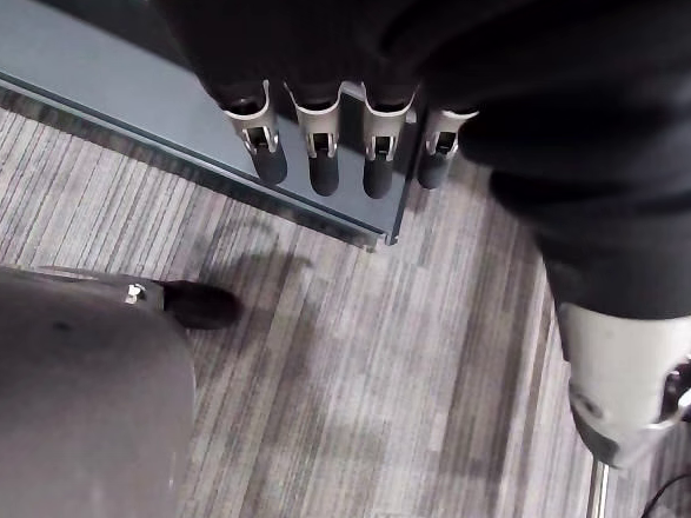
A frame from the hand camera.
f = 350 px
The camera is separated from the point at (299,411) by 59.9 centimeters.
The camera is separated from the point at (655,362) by 8.1 centimeters.
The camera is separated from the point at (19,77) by 40.9 centimeters.
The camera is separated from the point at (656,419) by 9.6 centimeters.
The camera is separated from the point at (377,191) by 17.9 centimeters.
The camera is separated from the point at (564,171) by 6.1 centimeters.
